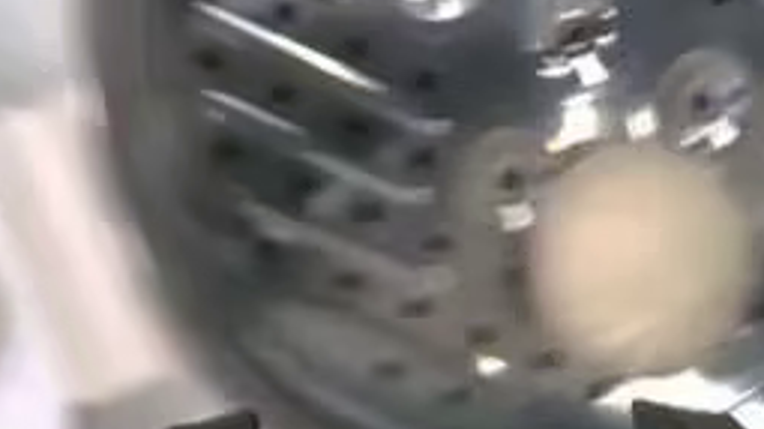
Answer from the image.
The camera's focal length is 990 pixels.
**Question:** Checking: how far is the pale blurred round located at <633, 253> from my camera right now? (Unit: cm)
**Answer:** 29.2

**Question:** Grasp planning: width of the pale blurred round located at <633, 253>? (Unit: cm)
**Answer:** 7.0

